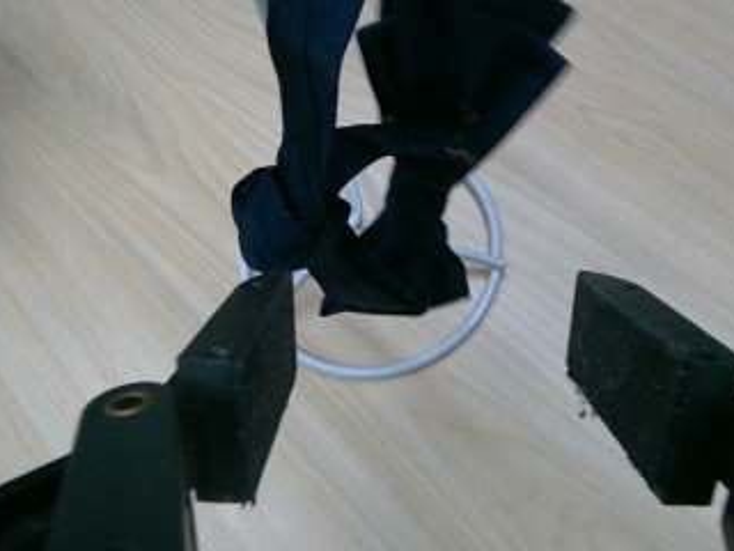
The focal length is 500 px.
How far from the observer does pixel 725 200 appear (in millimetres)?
242

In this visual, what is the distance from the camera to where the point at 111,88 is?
0.33 metres

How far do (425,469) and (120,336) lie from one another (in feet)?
0.55

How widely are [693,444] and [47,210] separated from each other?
13.36 inches

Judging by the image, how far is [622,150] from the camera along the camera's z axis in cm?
26.1

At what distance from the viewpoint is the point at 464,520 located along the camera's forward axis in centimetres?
20.8

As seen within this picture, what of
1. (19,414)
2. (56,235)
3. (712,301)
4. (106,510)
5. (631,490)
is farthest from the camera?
(56,235)

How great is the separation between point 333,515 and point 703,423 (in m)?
0.18

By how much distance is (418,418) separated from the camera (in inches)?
8.88

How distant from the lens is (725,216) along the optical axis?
0.24 meters

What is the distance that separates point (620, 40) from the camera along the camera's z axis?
289 millimetres

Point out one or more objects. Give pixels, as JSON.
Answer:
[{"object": "dark knotted cloth", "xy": [386, 173]}, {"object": "round base hoop", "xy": [443, 334]}]

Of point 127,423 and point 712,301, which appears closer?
point 127,423

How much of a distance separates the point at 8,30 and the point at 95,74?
3.74 inches

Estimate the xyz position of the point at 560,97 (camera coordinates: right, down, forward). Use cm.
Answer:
(11.1, -10.2, 27.9)

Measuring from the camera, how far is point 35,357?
0.27m

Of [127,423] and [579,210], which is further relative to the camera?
[579,210]

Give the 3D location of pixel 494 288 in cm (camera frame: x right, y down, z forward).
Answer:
(6.2, 0.6, 23.9)
